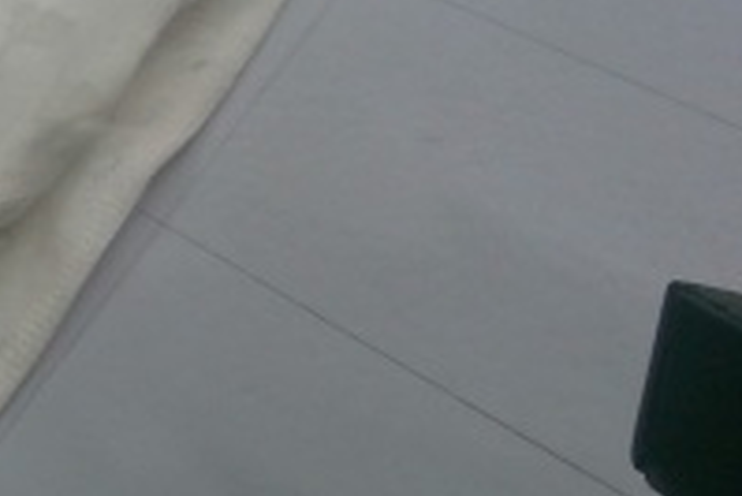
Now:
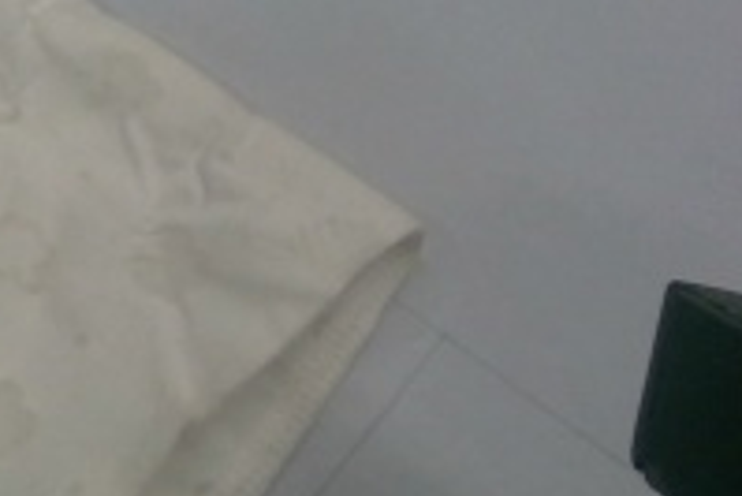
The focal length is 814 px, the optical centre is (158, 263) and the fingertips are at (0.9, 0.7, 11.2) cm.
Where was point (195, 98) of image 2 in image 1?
out of view
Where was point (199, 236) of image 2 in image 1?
out of view
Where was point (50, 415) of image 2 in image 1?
[84, 22]
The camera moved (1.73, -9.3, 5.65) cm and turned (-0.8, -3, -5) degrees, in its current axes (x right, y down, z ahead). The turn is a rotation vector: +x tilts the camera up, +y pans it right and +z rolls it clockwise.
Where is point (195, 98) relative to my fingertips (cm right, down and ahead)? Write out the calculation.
In image 1: out of view, so can't triangulate
Estimated depth ≈ 17.7 cm
Right of the camera = (x − centre x) × depth / focal length = (195 − 158) × 17.7 / 814 = 0.8 cm
Down from the camera = (y − centre y) × depth / focal length = (98 − 263) × 17.7 / 814 = -3.6 cm
From the fingertips = (right, down, depth) − fingertips = (0.8, -3.6, 17.7) − (0.9, 0.7, 11.2) = (-0.1, -4.3, 6.5) cm
If I closed now, would that point be between the fingertips? no
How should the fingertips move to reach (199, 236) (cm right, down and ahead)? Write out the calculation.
In image 1: out of view, so can't triangulate
Estimated depth ≈ 16.5 cm
Right of the camera = (x − centre x) × depth / focal length = (199 − 158) × 16.5 / 814 = 0.8 cm
Down from the camera = (y − centre y) × depth / focal length = (236 − 263) × 16.5 / 814 = -0.5 cm
From the fingertips = (right, down, depth) − fingertips = (0.8, -0.5, 16.5) − (0.9, 0.7, 11.2) = (-0.1, -1.2, 5.3) cm
If I closed now, would that point be between the fingertips? no
